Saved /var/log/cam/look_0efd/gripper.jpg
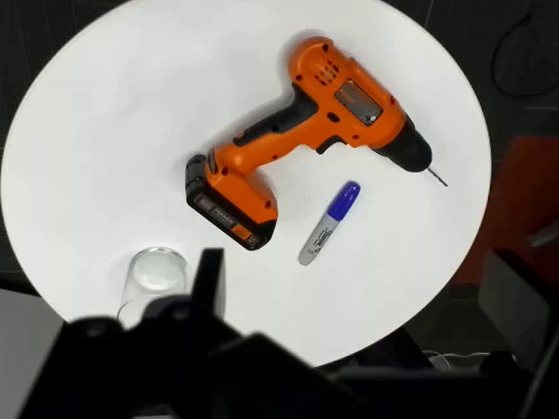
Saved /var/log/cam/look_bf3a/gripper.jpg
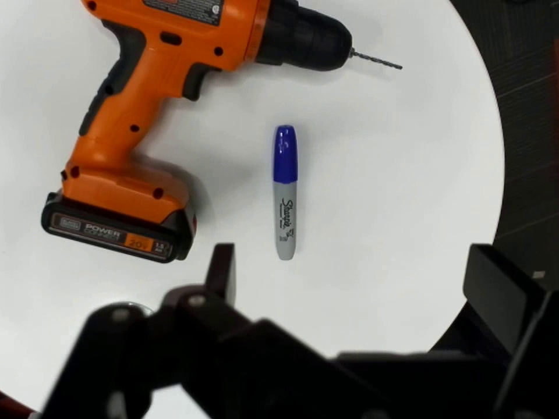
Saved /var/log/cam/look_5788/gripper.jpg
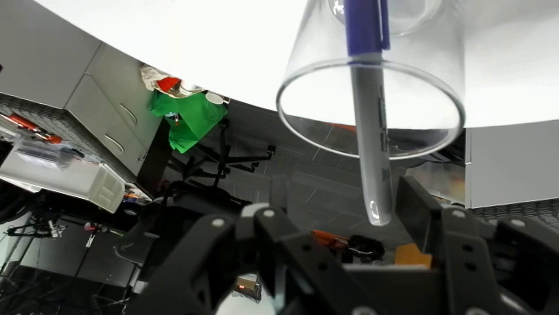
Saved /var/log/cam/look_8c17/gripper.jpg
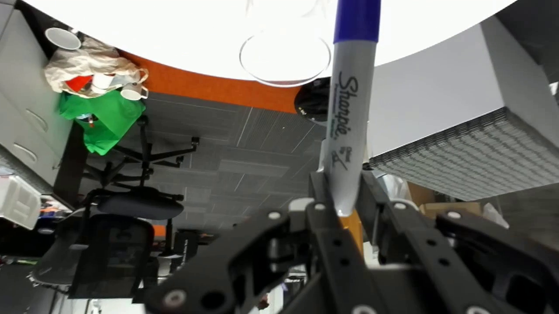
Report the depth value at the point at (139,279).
The depth at the point at (139,279) is 2.58 m.
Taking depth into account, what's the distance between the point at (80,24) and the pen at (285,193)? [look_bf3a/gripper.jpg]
The Euclidean distance from the point at (80,24) to the pen at (285,193) measures 0.21 m.
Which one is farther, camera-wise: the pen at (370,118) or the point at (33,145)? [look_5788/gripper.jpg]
Given the pen at (370,118) and the point at (33,145), the farther one from the lens is the point at (33,145).
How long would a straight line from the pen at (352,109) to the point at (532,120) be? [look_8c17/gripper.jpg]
distance from the pen at (352,109) to the point at (532,120) is roughly 1.16 m
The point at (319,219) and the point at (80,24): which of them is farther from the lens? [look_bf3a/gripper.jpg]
Of the point at (319,219) and the point at (80,24), the more distant from the viewpoint is the point at (319,219).
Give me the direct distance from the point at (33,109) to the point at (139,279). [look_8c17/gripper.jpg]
Measured in 3D, the distance from the point at (33,109) to the point at (139,279) is 1.69 m.
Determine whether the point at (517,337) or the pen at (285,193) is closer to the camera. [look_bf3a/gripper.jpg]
Measured from the camera, the closer of the point at (517,337) and the pen at (285,193) is the point at (517,337).
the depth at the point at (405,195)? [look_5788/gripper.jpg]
Looking through the camera, the point at (405,195) is about 0.15 m away.
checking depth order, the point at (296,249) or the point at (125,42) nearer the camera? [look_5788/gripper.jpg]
Between the point at (125,42) and the point at (296,249), the nearer to the camera turns out to be the point at (296,249).
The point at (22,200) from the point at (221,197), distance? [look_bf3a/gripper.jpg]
The point at (22,200) and the point at (221,197) are 0.18 m apart.
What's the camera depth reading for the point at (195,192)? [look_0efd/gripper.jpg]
Looking through the camera, the point at (195,192) is about 0.48 m away.
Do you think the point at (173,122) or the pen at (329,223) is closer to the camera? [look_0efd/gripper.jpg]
Between the point at (173,122) and the pen at (329,223), the one closer to the camera is the point at (173,122).
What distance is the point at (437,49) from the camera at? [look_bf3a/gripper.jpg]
From where the picture was taken, the point at (437,49) is about 0.36 m away.
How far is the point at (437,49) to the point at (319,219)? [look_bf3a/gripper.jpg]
Going straight from the point at (437,49) to the point at (319,219) covers 0.18 m.
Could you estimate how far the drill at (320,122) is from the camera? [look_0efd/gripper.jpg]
Judging by eye, the drill at (320,122) is 0.48 m from the camera.
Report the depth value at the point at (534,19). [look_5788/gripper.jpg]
The point at (534,19) has a depth from the camera of 0.17 m.
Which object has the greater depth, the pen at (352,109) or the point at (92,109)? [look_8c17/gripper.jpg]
Of the pen at (352,109) and the point at (92,109), the one sitting further away is the point at (92,109).
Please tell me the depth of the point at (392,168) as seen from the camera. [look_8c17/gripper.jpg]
The camera is separated from the point at (392,168) by 1.23 m.
